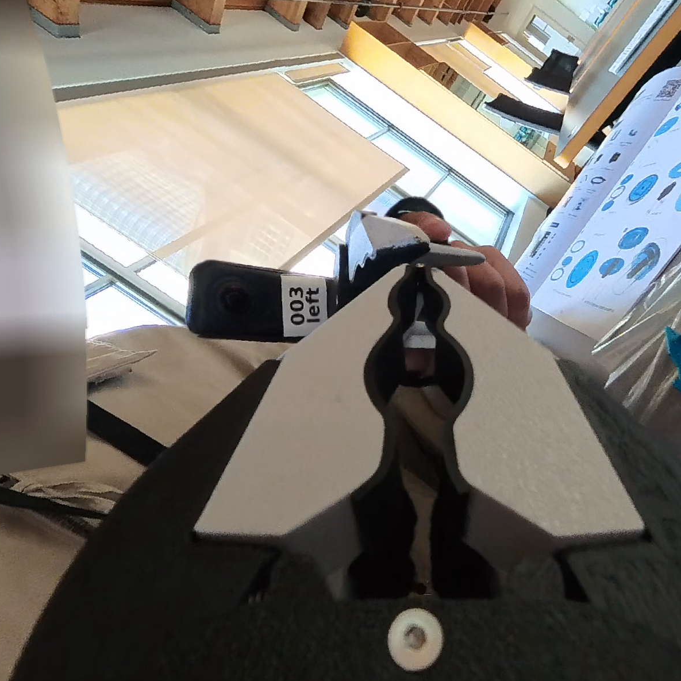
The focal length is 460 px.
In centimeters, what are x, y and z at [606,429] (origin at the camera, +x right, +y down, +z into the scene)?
(4.6, 1.5, 7.3)

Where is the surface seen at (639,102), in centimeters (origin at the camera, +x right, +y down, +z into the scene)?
(32.7, -26.1, 44.4)

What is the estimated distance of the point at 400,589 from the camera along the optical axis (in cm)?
28.0

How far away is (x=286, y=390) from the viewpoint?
0.092 m

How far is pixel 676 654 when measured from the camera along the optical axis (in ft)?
0.145

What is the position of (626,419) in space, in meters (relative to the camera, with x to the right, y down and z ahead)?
(0.050, 0.014, 0.074)

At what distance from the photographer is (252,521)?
0.230 ft

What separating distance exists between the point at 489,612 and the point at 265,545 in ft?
0.102

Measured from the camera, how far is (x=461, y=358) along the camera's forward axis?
0.308 ft

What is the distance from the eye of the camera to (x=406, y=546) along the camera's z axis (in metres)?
0.303

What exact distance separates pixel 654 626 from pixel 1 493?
28.1 cm

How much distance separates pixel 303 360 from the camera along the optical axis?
0.323 ft

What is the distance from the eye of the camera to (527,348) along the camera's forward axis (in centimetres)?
9.3

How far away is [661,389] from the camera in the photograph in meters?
0.187
